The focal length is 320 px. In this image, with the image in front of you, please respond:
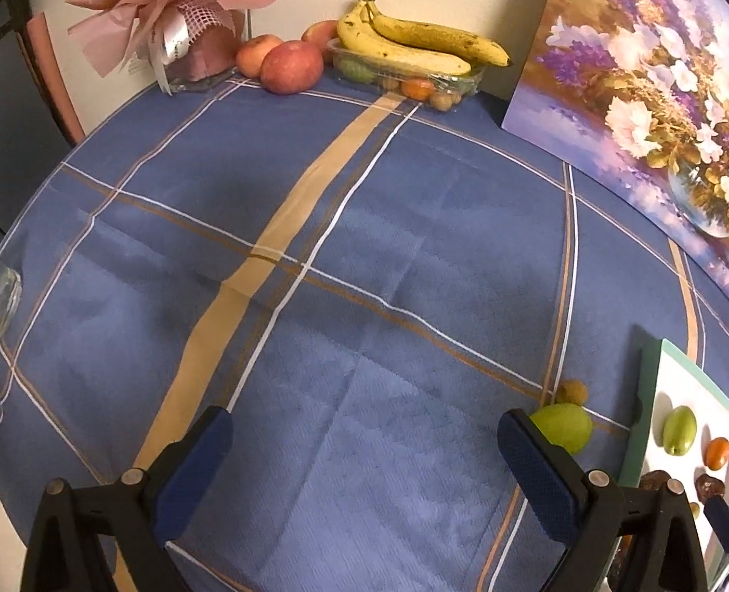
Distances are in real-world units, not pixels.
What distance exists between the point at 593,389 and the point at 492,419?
0.322 ft

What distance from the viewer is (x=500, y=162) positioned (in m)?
0.29

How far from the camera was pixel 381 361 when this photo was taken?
0.19 metres

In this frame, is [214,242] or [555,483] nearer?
[555,483]

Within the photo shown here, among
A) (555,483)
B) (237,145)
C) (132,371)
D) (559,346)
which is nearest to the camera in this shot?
(555,483)

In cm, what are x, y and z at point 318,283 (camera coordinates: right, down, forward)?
(-3.1, -0.9, 21.4)

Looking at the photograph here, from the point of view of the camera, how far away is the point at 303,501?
0.501ft

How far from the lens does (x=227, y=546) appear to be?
133 mm

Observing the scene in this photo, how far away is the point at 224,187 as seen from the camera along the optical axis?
0.817 feet

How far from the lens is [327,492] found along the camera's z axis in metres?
0.16

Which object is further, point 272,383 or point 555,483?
point 272,383

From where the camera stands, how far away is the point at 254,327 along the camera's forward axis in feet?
0.65

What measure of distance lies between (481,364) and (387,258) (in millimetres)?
99

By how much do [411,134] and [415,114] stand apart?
0.05m

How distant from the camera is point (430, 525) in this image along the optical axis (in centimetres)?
15.1

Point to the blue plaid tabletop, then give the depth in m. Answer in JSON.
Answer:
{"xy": [306, 240], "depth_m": 0.228}

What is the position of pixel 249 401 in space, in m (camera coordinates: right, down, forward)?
(-0.070, 0.063, 0.176)

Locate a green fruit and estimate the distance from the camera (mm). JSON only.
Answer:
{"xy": [562, 426], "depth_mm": 150}

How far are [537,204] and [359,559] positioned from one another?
0.32m
